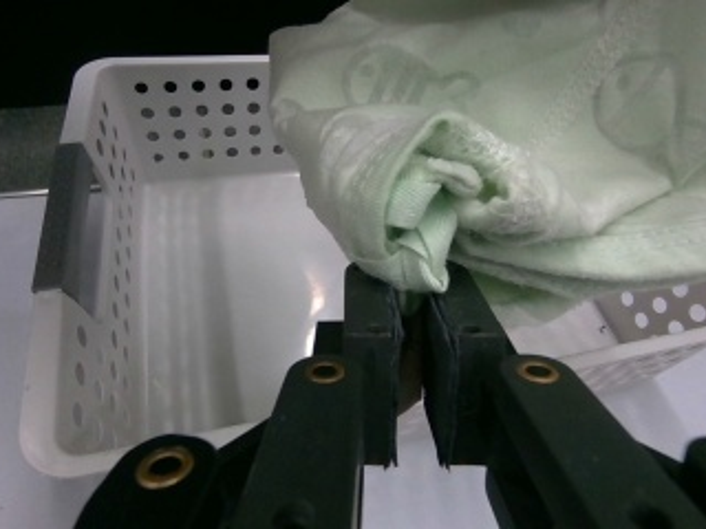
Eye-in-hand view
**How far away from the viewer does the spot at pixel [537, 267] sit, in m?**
about 0.092 m

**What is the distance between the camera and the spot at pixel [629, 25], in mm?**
about 91 mm

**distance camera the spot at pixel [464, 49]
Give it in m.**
about 0.102 m

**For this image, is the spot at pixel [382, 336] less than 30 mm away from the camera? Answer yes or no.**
no

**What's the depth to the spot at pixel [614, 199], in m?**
about 0.091 m

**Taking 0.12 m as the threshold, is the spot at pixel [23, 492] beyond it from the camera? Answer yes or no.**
yes

